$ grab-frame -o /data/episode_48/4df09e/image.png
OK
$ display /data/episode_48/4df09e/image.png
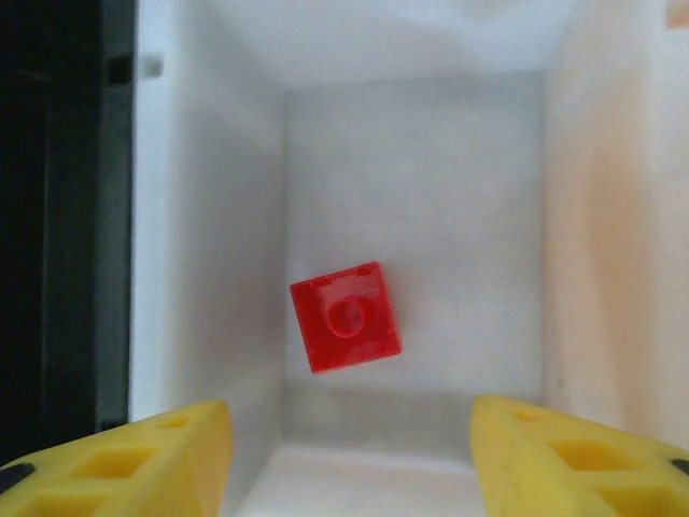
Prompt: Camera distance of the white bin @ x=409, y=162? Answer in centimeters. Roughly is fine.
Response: Roughly 16 centimetres from the viewpoint.

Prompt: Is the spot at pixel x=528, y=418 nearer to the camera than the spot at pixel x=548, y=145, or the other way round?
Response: The spot at pixel x=528, y=418, it seems.

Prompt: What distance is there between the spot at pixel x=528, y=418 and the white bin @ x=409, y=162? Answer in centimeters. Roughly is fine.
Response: About 11 centimetres apart.

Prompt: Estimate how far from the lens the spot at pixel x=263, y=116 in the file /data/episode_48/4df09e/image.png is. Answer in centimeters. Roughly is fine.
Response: Its depth is about 14 centimetres.

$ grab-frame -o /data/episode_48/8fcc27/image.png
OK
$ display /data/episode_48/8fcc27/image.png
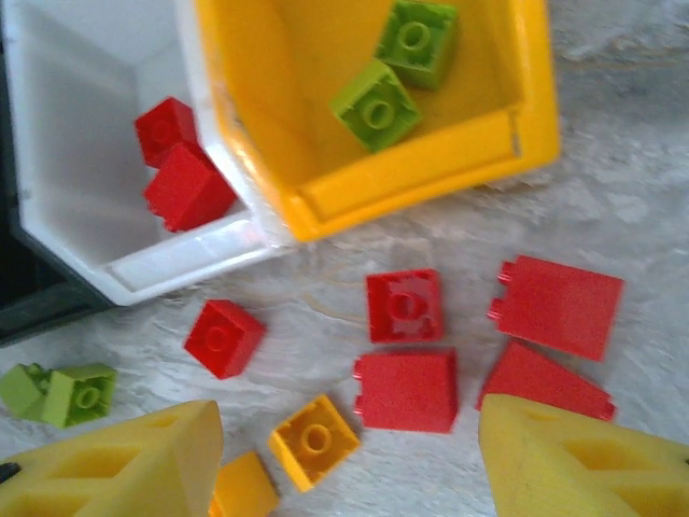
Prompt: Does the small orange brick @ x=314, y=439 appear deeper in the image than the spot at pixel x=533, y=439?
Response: yes

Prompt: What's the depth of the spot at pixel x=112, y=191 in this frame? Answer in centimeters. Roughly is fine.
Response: I'd say 25 centimetres.

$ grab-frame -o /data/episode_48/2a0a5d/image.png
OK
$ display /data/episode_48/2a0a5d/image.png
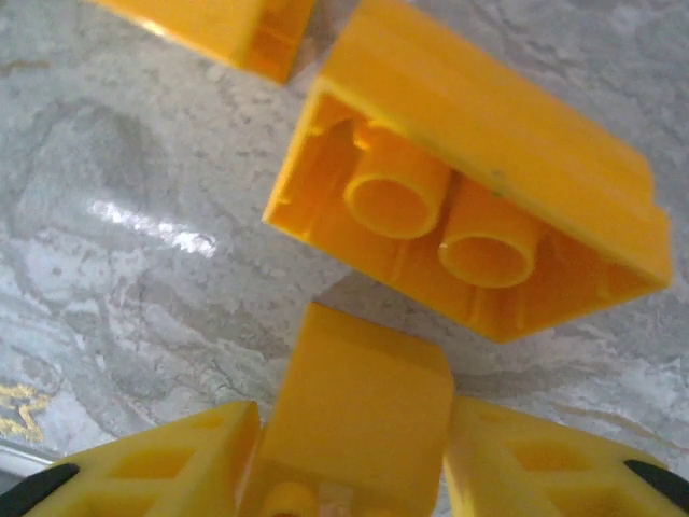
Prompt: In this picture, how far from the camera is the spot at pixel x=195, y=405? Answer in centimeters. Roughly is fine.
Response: 10 centimetres.

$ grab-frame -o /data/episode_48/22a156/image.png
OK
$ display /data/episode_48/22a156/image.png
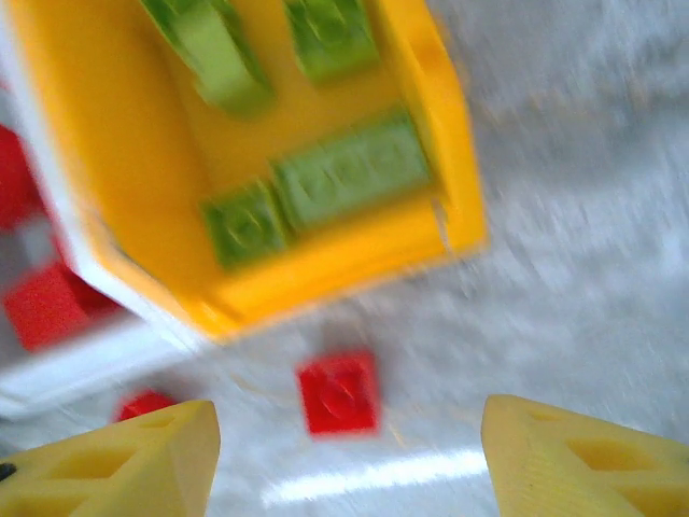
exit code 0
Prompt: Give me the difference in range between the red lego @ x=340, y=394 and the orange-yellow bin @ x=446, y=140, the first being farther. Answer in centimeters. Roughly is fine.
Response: Close to 6 centimetres.

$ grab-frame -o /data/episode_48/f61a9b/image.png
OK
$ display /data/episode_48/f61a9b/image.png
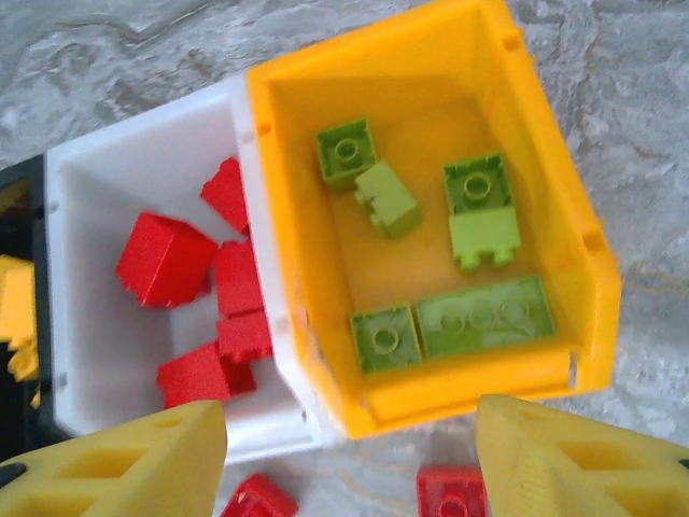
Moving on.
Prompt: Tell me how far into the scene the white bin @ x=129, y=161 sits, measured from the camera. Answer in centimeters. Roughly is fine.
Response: Roughly 23 centimetres.

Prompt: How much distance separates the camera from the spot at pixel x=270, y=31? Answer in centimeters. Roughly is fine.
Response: It's 30 centimetres away.

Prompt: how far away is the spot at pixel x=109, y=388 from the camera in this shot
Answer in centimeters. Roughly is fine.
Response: Maybe 21 centimetres.

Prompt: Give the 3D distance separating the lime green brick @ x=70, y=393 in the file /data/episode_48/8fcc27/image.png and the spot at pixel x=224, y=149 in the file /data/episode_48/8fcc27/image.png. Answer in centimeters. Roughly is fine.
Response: Roughly 19 centimetres in a straight line.

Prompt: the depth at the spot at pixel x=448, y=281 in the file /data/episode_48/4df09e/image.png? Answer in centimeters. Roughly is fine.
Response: 16 centimetres from the camera.

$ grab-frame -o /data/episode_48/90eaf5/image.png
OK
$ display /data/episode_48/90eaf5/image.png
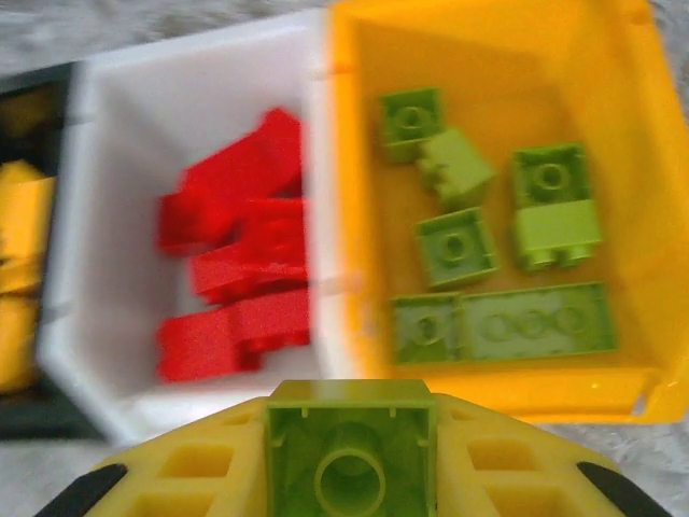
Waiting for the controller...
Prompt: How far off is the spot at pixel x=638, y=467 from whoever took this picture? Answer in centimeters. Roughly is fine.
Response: I'd estimate 18 centimetres.

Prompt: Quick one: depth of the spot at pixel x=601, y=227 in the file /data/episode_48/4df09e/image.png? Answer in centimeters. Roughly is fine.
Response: Estimated at 12 centimetres.

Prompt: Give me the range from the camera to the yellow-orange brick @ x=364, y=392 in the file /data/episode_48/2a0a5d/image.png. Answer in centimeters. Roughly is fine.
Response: The camera is 8 centimetres from the yellow-orange brick @ x=364, y=392 in the file /data/episode_48/2a0a5d/image.png.

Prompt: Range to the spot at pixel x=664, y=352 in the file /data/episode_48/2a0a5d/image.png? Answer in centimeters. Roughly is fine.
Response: About 9 centimetres from the camera.

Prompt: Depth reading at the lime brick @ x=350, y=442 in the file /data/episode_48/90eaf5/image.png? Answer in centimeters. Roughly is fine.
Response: The depth is 8 centimetres.

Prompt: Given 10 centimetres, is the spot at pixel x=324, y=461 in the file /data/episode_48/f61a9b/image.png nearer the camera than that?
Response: no

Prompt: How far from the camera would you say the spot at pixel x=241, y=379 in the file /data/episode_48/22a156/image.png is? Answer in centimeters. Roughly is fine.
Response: The camera is 21 centimetres from the spot at pixel x=241, y=379 in the file /data/episode_48/22a156/image.png.

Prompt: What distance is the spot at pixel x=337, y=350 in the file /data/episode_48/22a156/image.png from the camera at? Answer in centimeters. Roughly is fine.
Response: It's about 20 centimetres away.

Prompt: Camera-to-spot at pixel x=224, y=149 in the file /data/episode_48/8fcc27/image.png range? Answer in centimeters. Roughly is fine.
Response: That's 17 centimetres.

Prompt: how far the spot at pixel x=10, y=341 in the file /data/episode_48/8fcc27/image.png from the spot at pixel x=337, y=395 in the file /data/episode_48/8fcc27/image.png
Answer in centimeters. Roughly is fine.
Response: Around 23 centimetres, point to point.

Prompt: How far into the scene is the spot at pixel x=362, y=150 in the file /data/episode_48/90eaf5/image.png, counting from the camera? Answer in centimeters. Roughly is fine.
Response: Estimated at 16 centimetres.

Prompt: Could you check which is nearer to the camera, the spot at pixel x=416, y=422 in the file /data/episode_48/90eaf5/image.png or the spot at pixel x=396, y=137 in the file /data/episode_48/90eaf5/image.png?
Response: The spot at pixel x=416, y=422 in the file /data/episode_48/90eaf5/image.png is in front.

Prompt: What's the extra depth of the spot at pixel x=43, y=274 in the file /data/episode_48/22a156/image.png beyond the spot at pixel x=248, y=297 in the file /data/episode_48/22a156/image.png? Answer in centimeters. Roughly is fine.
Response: Looks like 3 centimetres.

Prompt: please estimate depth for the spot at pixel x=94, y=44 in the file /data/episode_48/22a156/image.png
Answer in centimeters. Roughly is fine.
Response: Looks like 15 centimetres.

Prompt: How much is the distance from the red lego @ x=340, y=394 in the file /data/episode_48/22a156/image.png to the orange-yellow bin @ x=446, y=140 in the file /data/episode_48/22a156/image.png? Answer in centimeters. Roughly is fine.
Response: Roughly 12 centimetres in a straight line.

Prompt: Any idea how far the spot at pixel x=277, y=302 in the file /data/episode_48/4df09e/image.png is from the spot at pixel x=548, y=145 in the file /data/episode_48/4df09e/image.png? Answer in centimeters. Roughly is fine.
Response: About 12 centimetres, straight-line.

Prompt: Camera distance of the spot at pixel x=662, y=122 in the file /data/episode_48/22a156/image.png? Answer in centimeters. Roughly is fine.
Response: Estimated at 17 centimetres.

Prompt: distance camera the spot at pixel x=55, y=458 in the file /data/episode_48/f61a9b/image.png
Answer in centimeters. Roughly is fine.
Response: Maybe 7 centimetres.

